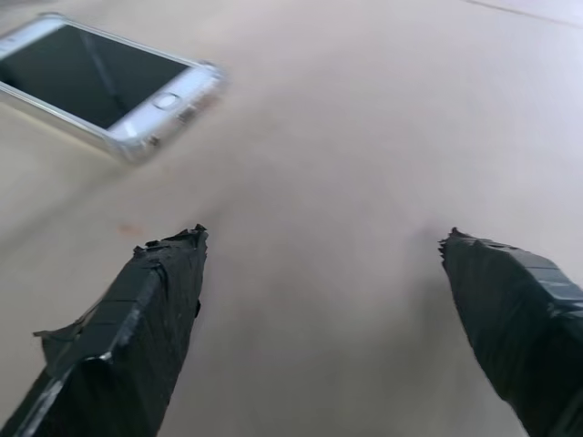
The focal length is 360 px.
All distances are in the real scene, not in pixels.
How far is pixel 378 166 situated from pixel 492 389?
79 millimetres

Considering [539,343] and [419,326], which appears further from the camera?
[419,326]

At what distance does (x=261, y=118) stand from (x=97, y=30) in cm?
12.1

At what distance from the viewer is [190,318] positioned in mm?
84

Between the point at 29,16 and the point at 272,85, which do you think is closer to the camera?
the point at 272,85

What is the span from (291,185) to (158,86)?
0.080 meters

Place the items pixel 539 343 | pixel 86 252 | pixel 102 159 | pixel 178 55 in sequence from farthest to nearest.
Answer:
1. pixel 178 55
2. pixel 102 159
3. pixel 86 252
4. pixel 539 343

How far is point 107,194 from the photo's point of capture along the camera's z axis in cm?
13.3

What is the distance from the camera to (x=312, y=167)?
0.435 ft

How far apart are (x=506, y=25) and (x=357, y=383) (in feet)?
0.658

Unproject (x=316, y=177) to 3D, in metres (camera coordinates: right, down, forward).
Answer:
(0.011, -0.015, 0.130)

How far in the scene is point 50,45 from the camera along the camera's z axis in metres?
0.191

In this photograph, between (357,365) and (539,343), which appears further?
(357,365)

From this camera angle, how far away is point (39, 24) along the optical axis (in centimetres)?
20.6

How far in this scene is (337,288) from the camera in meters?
0.103

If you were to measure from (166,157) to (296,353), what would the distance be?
0.305ft

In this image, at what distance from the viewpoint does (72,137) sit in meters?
0.155

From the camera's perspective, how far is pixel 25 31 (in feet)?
0.666

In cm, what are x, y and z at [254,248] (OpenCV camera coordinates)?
(-1.0, 0.9, 11.2)

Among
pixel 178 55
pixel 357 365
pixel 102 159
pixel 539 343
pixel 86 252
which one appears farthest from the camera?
pixel 178 55

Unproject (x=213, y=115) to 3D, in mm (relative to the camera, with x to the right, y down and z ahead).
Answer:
(-32, -45, 156)

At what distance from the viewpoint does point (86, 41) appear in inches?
7.45

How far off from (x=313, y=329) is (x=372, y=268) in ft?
0.086
